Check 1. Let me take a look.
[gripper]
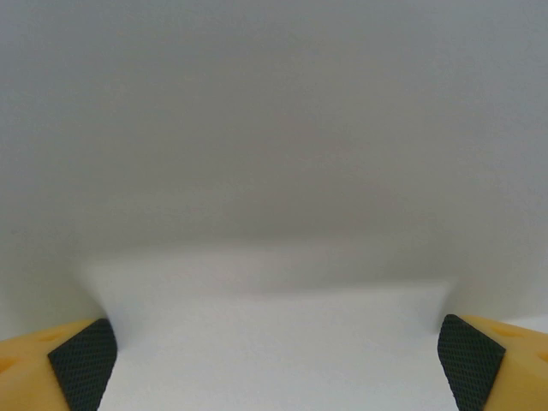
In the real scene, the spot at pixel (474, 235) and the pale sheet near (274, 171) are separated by 55 millimeters, point to point.
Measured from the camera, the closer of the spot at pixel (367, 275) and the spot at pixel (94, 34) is the spot at pixel (94, 34).
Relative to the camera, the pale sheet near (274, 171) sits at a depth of 77 millimeters.
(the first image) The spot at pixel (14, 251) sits 82 millimeters from the camera.
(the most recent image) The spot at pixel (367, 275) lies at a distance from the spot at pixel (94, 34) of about 83 millimeters.
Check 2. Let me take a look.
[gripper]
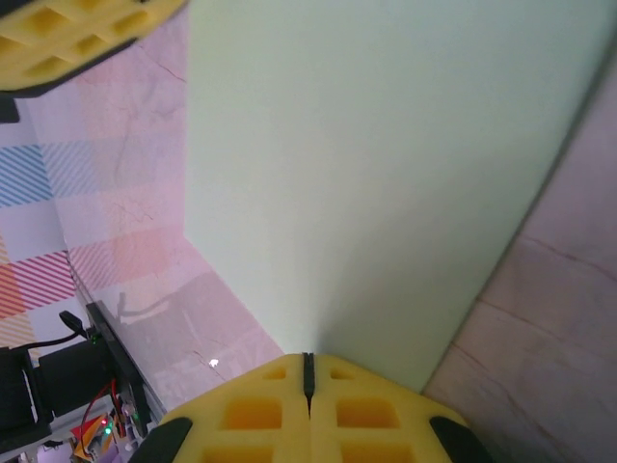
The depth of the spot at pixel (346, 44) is 64 millimeters.
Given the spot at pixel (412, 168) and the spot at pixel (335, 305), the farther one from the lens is the spot at pixel (335, 305).
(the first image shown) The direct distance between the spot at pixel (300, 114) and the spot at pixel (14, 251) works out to 77 millimeters.
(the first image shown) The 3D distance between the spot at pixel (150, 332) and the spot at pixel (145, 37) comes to 75 millimeters.
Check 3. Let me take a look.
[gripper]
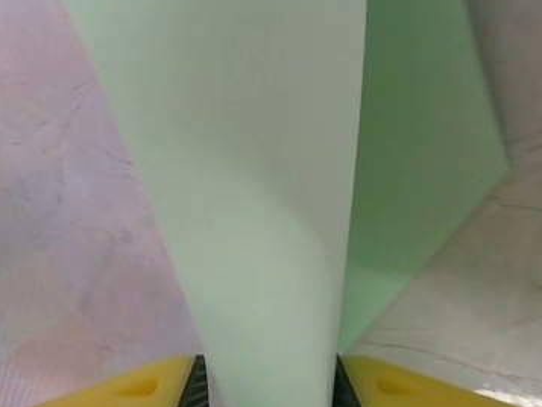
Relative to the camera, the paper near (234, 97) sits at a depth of 120 millimeters.
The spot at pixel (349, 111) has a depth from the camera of 102 millimeters.
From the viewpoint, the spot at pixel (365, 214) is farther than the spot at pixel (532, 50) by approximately 33 millimeters.
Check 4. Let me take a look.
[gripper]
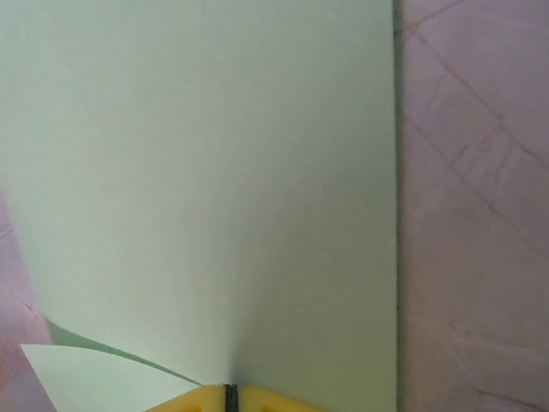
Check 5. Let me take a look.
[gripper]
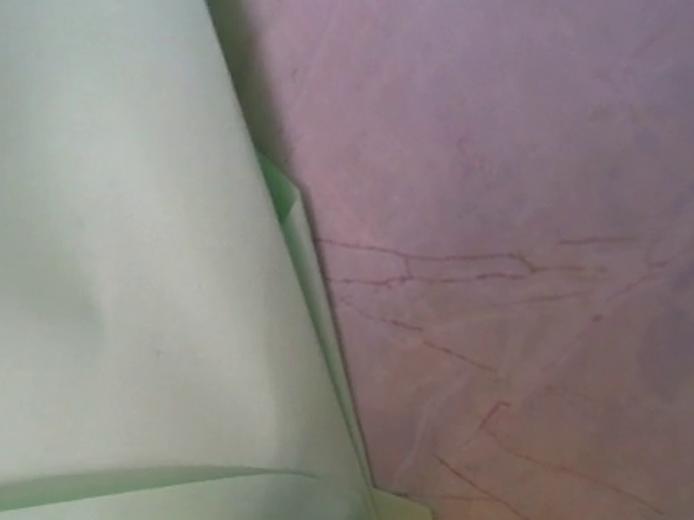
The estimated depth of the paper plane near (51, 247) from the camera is 92 millimeters.
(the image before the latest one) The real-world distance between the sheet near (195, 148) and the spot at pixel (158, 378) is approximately 57 millimeters.
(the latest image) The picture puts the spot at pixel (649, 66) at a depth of 51 millimeters.
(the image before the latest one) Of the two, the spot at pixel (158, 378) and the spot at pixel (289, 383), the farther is the spot at pixel (158, 378).
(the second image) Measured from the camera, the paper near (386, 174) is 65 millimeters away.
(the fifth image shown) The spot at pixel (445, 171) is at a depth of 64 millimeters.
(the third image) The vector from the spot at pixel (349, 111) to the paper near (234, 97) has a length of 28 millimeters.
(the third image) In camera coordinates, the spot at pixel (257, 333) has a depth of 157 millimeters.
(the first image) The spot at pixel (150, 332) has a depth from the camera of 94 millimeters.
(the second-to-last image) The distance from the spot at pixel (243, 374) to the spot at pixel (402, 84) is 58 millimeters.
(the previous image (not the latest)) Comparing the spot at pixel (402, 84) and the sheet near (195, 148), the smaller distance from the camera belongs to the spot at pixel (402, 84).
